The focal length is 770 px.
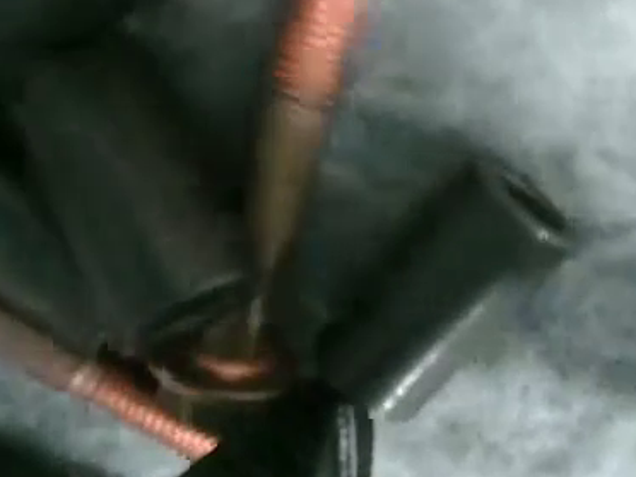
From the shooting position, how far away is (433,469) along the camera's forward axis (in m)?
0.122

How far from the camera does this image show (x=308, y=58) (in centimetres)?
9.8

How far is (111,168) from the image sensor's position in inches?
3.80

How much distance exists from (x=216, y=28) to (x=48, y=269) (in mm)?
38

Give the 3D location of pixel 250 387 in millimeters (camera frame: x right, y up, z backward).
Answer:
(-9, -21, -112)

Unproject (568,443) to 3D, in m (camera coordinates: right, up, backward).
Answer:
(0.039, -0.032, -0.116)

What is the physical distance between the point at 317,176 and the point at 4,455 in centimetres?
7.1

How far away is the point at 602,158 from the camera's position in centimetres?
10.0

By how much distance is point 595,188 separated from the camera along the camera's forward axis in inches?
4.00

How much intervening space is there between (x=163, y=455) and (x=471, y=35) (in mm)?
82

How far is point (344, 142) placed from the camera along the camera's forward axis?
0.106 m

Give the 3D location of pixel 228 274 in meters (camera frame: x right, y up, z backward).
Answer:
(-0.011, -0.004, -0.097)

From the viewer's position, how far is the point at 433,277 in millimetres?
102

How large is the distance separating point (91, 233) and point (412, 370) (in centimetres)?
4.5

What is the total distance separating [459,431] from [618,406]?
0.025m

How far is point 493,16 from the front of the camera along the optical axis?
97 millimetres

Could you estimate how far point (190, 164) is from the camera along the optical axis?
0.101 m

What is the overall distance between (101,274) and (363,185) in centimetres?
3.6
